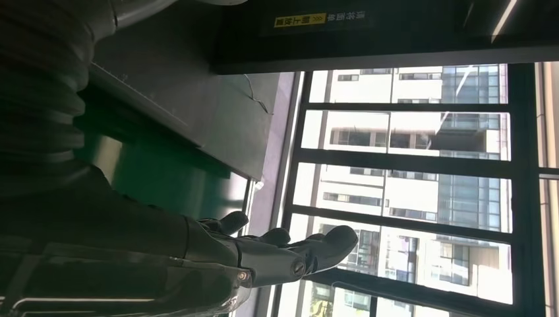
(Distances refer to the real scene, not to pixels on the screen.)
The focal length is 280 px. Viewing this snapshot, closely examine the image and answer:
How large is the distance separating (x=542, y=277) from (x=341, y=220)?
145.1 centimetres

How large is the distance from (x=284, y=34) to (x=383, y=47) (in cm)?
16.4

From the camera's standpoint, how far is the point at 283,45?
46.9 centimetres

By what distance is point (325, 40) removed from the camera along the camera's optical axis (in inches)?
17.33

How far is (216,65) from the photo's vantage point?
525mm

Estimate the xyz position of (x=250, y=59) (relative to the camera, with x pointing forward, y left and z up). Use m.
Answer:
(0.493, 0.048, 0.178)

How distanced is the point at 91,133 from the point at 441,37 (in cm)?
49.7

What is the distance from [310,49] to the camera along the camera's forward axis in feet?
1.473

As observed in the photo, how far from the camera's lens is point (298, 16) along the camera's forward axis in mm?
463

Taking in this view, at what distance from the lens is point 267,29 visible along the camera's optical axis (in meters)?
0.486

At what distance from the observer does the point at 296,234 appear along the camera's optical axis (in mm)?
2774

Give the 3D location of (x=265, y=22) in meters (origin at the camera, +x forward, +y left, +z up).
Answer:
(0.489, 0.022, 0.242)

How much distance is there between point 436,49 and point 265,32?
267 millimetres

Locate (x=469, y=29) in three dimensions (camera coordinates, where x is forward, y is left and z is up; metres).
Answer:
(0.360, -0.244, 0.170)

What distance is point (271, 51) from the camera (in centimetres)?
47.8

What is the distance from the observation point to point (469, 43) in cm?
36.0

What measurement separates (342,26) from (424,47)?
124 mm

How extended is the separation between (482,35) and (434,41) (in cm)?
5.4
